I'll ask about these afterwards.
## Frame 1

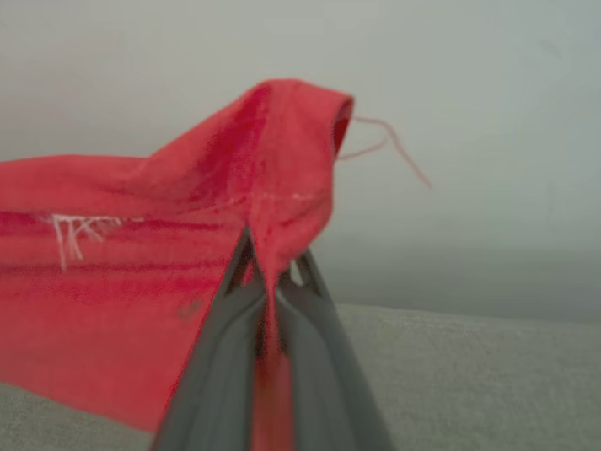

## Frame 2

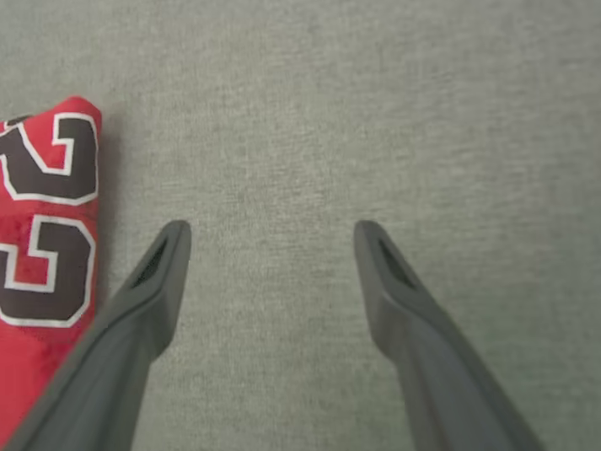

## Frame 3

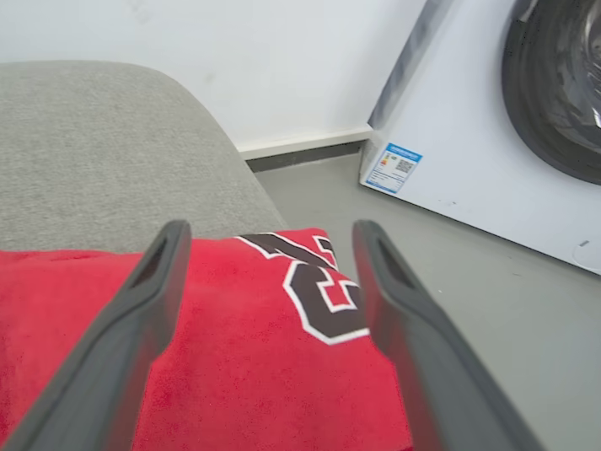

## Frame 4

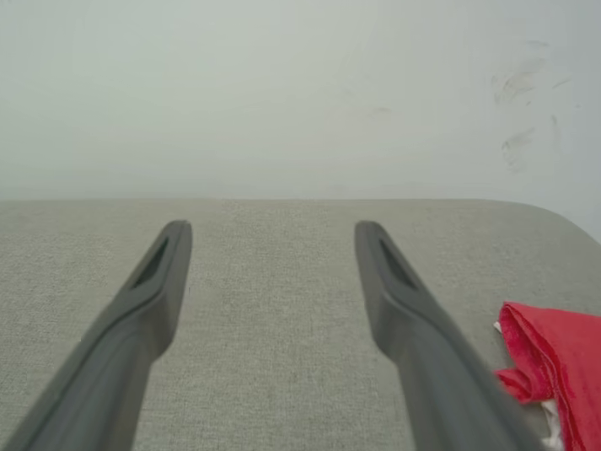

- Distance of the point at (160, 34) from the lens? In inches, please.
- 22.6 inches
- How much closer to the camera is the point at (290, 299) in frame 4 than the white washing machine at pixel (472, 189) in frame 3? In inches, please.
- 23.9 inches
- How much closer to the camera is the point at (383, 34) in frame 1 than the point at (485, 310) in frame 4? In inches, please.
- 4.9 inches
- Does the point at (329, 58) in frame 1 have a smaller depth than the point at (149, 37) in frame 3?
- yes
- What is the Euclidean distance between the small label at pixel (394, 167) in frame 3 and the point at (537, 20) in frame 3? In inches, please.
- 15.3 inches
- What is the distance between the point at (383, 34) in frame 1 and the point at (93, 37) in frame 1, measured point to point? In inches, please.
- 6.8 inches
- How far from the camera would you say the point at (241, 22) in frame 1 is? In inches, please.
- 9.0 inches
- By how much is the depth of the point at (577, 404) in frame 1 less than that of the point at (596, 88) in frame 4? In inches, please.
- 15.6 inches
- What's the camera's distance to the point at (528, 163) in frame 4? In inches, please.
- 26.3 inches
